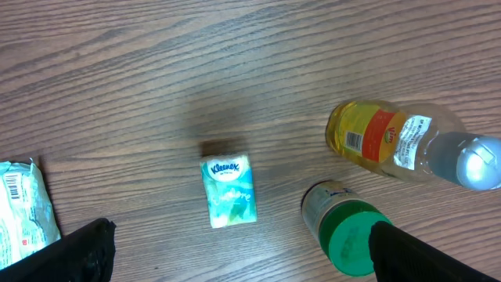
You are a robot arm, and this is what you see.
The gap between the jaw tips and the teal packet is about 0.17 m.
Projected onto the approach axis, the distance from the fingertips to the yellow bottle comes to 0.08 m.
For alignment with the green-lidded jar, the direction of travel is right.
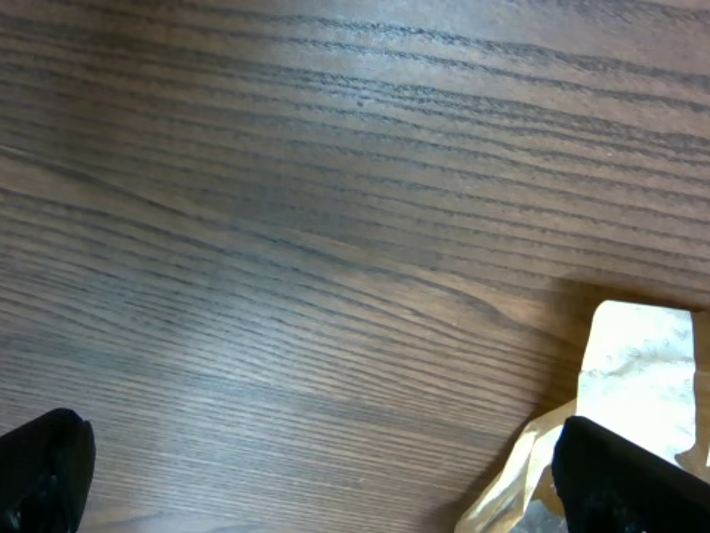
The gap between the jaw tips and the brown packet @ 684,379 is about 0.16 m.
